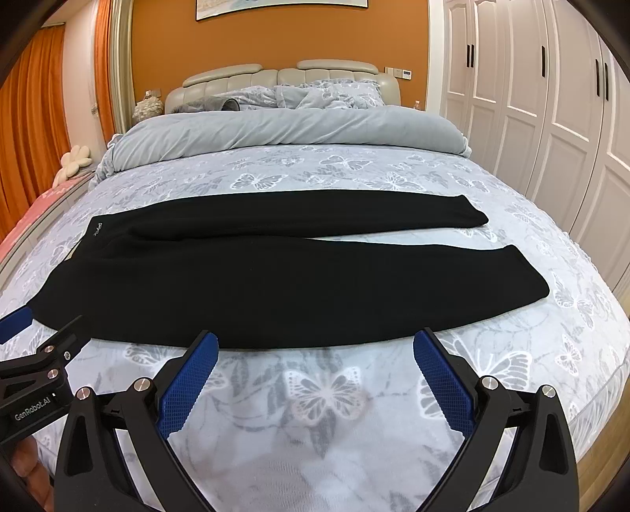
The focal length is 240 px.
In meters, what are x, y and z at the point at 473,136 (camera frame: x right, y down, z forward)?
(1.249, -1.023, 1.456)

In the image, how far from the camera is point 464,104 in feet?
4.698

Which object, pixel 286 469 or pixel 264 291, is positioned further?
pixel 264 291

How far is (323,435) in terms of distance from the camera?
161 millimetres

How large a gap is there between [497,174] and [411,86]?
1.131m

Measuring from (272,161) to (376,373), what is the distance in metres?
0.662

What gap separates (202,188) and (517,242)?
72.4cm

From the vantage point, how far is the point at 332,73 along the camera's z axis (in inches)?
55.15

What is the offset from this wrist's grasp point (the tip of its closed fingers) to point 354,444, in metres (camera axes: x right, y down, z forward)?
(0.029, 0.106, 0.025)

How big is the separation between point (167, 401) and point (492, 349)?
0.956ft

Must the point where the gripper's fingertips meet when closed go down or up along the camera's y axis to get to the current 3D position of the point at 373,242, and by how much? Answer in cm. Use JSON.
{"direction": "up", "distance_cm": 7.0}

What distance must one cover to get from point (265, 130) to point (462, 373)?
0.979m

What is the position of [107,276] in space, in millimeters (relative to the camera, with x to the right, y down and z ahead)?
(-330, 19, 281)

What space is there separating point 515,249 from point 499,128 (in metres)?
1.531

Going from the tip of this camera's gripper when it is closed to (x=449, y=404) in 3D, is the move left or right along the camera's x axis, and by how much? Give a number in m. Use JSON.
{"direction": "right", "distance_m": 0.049}

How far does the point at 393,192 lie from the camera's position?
46.4 cm

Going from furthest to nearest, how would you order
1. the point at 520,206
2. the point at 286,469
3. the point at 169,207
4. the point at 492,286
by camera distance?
the point at 520,206 → the point at 169,207 → the point at 492,286 → the point at 286,469

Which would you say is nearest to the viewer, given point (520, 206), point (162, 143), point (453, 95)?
point (520, 206)

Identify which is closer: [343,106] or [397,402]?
[397,402]

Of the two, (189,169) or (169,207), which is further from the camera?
(189,169)

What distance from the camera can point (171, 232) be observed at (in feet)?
1.118

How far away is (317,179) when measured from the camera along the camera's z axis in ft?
1.806

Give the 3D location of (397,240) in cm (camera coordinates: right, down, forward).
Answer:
(12.4, -3.7, 36.0)

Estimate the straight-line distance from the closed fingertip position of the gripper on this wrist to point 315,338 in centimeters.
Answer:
10.8

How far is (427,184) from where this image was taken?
55.3cm

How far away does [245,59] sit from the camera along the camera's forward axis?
138.6cm

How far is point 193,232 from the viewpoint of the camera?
1.134 ft
